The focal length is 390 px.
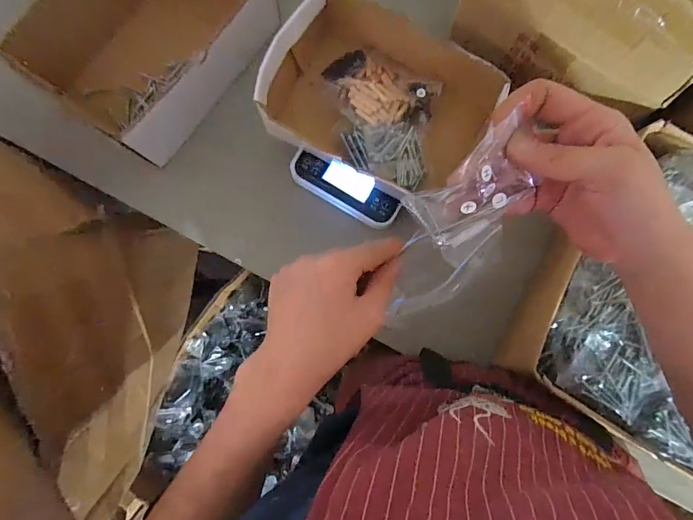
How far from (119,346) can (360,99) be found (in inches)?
15.23

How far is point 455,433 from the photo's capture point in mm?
243

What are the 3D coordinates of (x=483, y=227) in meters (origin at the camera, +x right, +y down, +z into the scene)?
(0.095, -0.023, 0.262)

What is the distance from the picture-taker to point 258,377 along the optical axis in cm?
27.8

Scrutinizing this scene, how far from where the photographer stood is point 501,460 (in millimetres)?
240

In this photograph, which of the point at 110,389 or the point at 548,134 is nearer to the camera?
the point at 548,134

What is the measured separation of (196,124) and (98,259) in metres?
0.195

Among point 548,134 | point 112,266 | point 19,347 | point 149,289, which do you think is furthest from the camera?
point 149,289

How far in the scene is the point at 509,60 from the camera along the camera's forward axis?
0.445 meters

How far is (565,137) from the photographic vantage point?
23.8cm

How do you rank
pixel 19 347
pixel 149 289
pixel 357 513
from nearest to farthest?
pixel 357 513 → pixel 19 347 → pixel 149 289

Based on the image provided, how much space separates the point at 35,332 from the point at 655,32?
591mm

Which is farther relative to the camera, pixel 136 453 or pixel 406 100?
pixel 136 453

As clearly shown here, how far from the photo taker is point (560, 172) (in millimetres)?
231

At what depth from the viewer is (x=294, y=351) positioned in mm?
273

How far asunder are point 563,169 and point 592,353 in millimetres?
232

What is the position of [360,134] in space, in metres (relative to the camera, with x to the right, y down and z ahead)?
(0.018, -0.145, 0.450)

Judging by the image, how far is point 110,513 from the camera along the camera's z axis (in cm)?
44.7

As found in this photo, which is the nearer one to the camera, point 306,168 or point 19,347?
point 19,347

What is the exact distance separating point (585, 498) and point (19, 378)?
407 millimetres

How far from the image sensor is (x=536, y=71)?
427 millimetres

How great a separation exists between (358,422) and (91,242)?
372 millimetres

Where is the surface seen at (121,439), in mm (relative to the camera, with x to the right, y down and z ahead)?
(-243, 195, 450)
